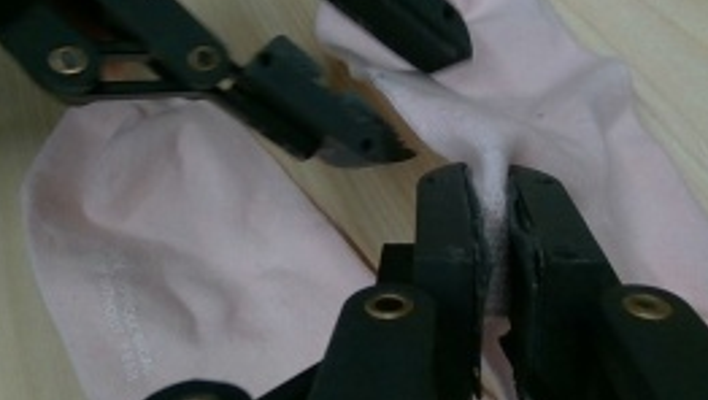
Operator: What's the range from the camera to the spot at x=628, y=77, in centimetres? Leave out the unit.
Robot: 16.8
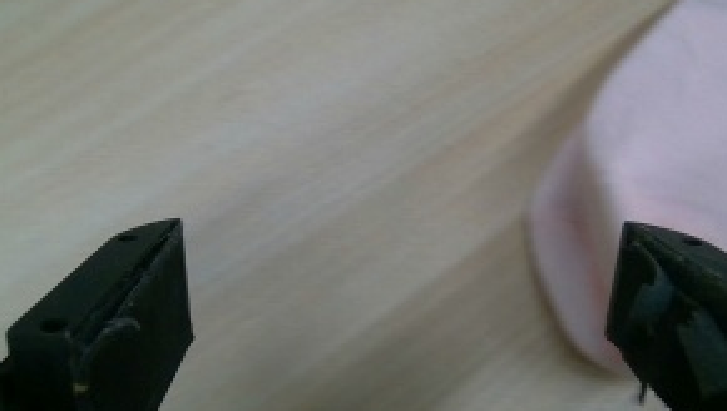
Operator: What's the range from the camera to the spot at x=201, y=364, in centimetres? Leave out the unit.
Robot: 12.8
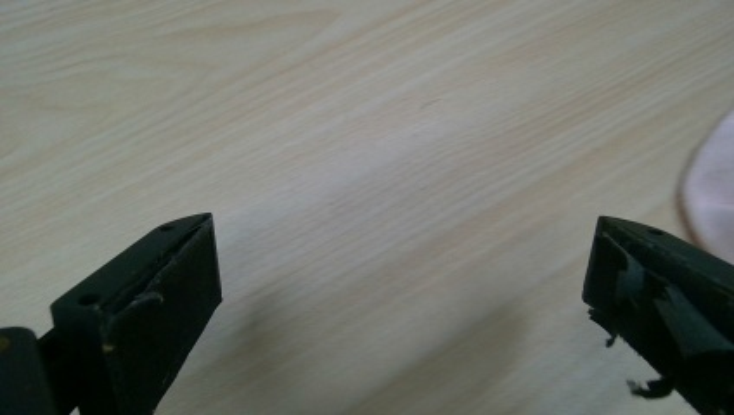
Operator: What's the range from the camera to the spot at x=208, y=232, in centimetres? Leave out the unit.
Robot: 8.2
